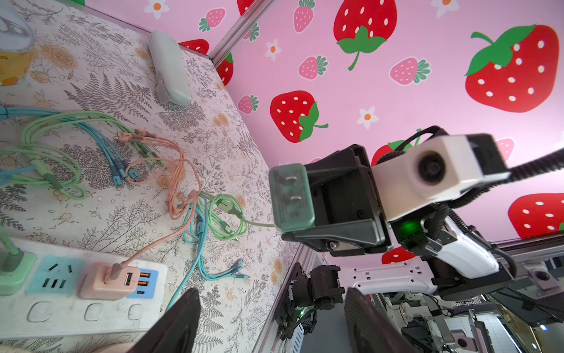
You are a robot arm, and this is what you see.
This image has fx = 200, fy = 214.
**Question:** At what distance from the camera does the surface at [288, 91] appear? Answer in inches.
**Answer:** Depth: 28.0 inches.

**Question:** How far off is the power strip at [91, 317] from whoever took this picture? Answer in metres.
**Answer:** Maybe 0.213 metres.

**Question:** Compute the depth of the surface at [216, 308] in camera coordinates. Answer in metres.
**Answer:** Roughly 0.368 metres from the viewpoint.

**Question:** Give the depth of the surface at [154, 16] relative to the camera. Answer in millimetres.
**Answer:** Approximately 514 millimetres.

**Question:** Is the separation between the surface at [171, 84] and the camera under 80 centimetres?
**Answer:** Yes

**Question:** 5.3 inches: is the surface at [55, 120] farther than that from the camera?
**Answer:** Yes

